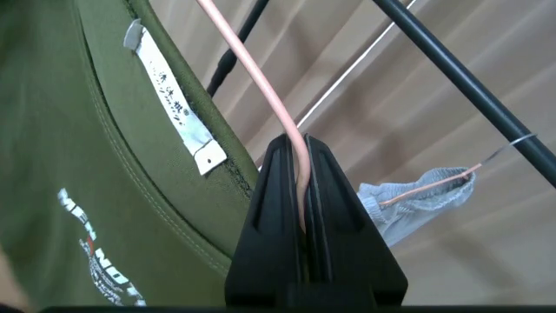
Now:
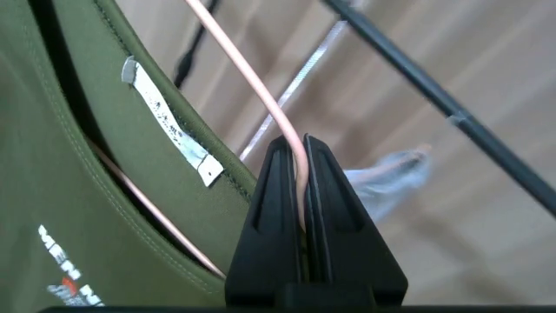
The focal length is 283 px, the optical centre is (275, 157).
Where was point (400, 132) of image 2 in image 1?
[441, 145]
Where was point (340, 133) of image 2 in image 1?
[377, 141]
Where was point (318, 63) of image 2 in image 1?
[360, 66]
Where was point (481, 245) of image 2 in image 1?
[519, 272]
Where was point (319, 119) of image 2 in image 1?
[355, 124]
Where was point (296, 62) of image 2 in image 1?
[339, 64]
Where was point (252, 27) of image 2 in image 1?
[294, 26]
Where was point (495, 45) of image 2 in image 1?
out of view
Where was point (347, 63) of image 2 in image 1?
[391, 70]
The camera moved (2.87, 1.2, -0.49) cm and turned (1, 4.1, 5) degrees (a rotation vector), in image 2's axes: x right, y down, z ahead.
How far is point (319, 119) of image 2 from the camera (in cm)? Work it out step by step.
Match in image 1: (355, 124)
Lens distortion: small
Corrected for the turn = (355, 124) rotated by (-1, -4.1, -5) degrees = (331, 124)
Parallax in x = 331 - 319 = 12 px
Pixels from centre = 331 - 275 = 56 px
Depth = (focal length · move right - pixels from centre · move ahead) / parallax = (283 · 2.87 - 56 · (-0.49)) / 12 = (812.21 - (-27.44)) / 12 = 839.65 / 12 = 70.0 cm
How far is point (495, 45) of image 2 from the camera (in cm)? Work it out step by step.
Match in image 1: out of view, so can't triangulate
Depth ≈ 47.8 cm
